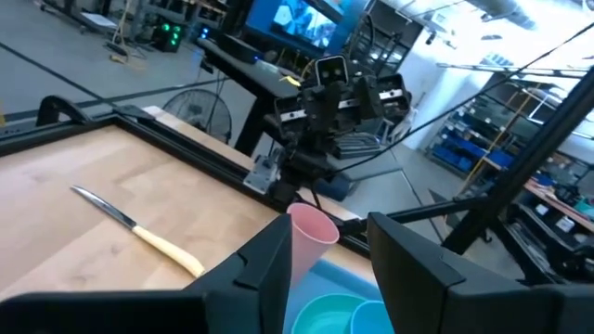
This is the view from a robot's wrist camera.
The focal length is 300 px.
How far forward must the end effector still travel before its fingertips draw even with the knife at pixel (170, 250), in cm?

Close to 24.1 centimeters.

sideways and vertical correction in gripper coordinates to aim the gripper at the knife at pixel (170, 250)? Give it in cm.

Go 18.3 centimeters to the left and 18.1 centimeters down.

